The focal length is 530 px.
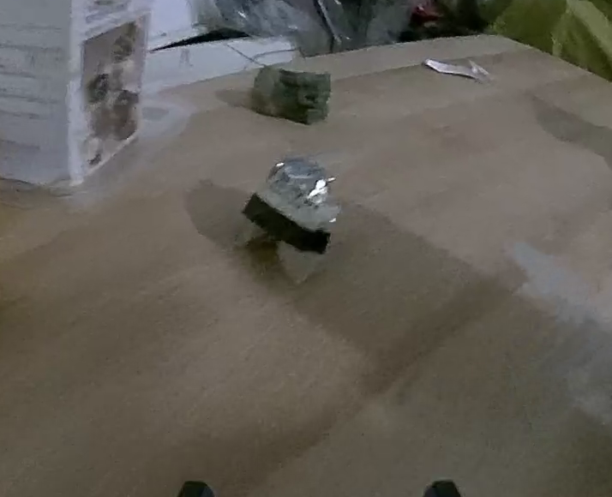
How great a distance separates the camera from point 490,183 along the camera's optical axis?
36.6 centimetres

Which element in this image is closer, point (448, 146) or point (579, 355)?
point (579, 355)

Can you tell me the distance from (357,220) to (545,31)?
0.72 metres

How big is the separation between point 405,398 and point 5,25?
0.957 ft

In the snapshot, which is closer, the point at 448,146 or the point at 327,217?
the point at 327,217

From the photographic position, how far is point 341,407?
19.6cm

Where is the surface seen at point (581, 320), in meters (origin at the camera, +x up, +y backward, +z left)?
(-0.033, -0.254, -0.148)

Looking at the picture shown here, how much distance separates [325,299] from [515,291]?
10.5cm

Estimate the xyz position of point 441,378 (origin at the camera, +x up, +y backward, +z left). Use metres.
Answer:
(-0.054, -0.213, -0.057)

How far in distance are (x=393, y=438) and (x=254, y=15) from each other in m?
0.78

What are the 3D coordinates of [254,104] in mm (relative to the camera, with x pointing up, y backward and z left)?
(124, -438, 44)

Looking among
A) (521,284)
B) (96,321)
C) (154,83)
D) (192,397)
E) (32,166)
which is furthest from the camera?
(154,83)

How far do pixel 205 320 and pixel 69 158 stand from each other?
0.15 metres

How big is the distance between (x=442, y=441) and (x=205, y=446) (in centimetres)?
9.0

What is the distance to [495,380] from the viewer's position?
0.704ft

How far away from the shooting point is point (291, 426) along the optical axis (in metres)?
0.19

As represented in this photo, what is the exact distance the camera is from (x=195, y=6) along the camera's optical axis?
800mm

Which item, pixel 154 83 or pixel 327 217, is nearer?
pixel 327 217

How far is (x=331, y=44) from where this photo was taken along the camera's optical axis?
2.710 feet

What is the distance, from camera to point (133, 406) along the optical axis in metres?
0.19

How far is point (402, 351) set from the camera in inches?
8.81

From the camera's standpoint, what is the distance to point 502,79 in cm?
60.2

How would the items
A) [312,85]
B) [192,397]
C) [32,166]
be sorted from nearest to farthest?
[192,397] < [32,166] < [312,85]
